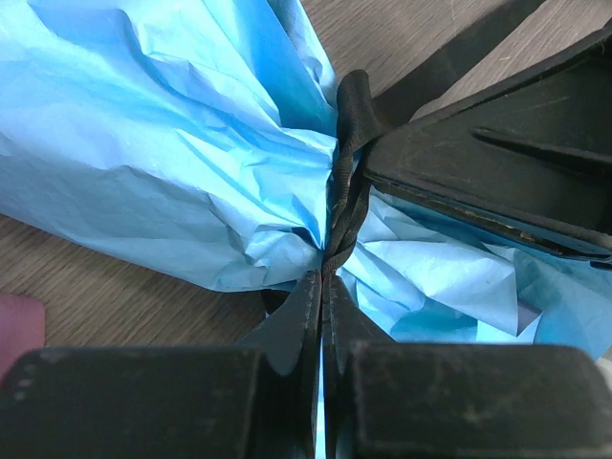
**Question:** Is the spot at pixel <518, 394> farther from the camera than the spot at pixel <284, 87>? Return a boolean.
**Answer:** False

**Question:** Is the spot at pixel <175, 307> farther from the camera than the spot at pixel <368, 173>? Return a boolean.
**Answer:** True

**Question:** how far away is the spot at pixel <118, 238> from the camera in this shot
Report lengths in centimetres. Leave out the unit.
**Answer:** 14.1

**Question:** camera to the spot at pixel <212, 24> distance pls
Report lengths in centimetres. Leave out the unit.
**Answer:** 12.6

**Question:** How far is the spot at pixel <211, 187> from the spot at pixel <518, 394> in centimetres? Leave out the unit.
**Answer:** 10.8

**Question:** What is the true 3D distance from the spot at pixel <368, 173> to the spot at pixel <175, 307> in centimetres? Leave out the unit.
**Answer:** 11.2

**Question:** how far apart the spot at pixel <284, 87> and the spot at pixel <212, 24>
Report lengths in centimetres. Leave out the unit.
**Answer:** 2.9

